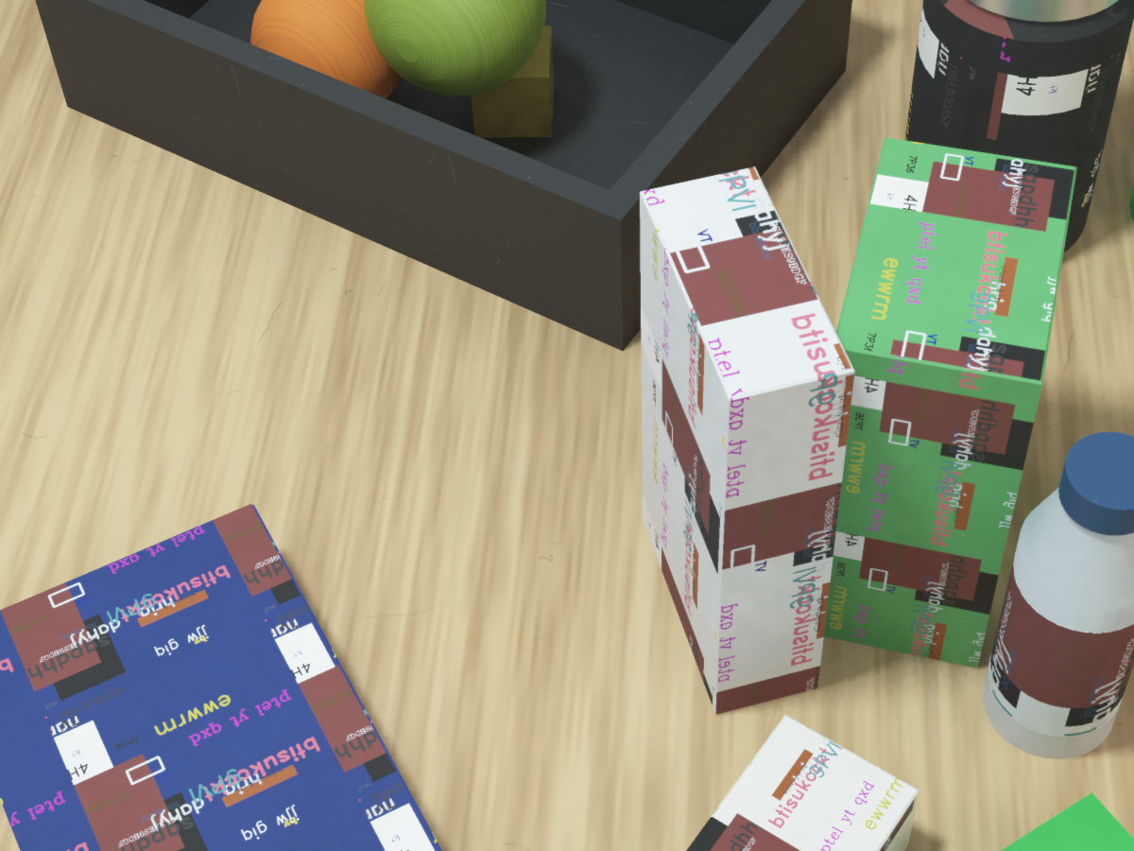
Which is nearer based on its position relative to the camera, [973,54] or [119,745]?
[119,745]

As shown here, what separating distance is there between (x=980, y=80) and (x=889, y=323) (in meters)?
0.188

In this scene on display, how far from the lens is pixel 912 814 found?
25.67 inches

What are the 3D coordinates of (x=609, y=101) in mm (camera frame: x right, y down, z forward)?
(20, -147, 910)

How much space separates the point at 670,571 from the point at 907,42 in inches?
13.10

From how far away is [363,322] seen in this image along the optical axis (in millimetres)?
832

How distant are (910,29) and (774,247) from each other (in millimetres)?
368

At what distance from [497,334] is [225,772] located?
0.241m

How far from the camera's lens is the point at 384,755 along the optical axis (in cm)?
66.1

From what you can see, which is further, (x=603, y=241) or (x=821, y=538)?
(x=603, y=241)

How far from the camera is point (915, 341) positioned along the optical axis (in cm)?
60.6

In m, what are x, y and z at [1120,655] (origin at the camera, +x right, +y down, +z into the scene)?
(0.179, 0.074, 0.645)

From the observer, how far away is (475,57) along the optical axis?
818mm

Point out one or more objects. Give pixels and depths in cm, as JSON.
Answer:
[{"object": "box", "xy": [739, 434], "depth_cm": 58.6}]

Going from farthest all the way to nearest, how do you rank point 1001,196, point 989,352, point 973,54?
point 973,54 → point 1001,196 → point 989,352

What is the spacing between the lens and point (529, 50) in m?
0.836

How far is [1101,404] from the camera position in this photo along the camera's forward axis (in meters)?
0.791

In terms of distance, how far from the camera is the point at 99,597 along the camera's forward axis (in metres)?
0.706
